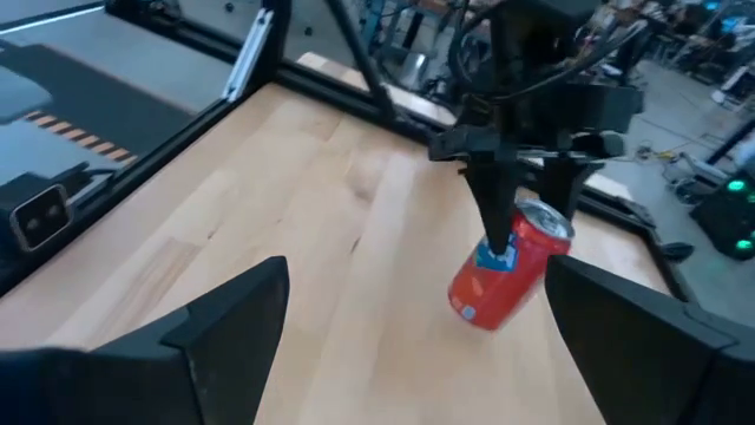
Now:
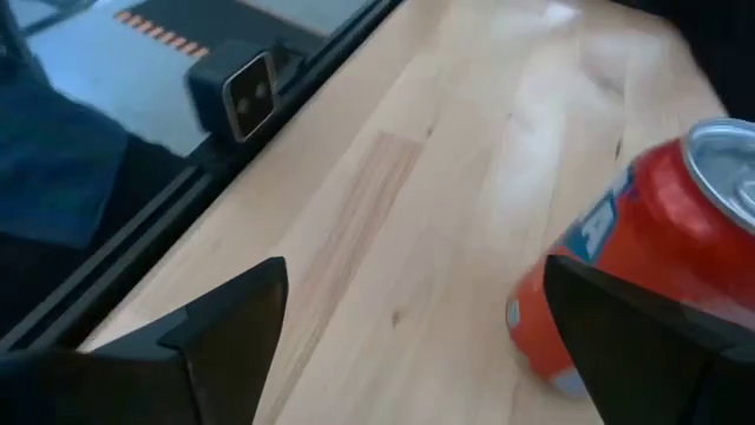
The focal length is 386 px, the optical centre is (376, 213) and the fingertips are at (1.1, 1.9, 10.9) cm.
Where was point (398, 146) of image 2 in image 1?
[180, 249]
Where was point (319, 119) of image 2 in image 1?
[116, 227]
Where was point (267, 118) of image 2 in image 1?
[62, 228]
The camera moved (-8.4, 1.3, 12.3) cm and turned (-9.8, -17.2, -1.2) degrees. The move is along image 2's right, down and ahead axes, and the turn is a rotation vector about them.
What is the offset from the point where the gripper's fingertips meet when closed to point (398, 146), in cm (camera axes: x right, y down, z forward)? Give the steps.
Match in image 1: (180, 249)
Lens distortion: small
Corrected for the turn = (180, 249) rotated by (9.8, 17.2, 1.2) degrees = (310, 179)
Parallax in x = 310 − 398 = -88 px
Pixels from centre = 310 − 376 = -66 px
Depth = (focal length × move right − pixels from centre × move ahead) / parallax = (386 × (-8.4) − (-66) × 12.3) / (-88) = (-3242.4 − (-811.8)) / (-88) = -2430.6 / (-88) = 27.6 cm
Right of the camera = (x − centre x) × depth / focal length = (398 − 376) × 27.6 / 386 = 1.6 cm
Down from the camera = (y − centre y) × depth / focal length = (146 − 213) × 27.6 / 386 = -4.8 cm
Offset = (right, down, depth) − fingertips = (1.6, -4.8, 27.6) − (1.1, 1.9, 10.9) = (0.5, -6.7, 16.7) cm
Between the fingers? no
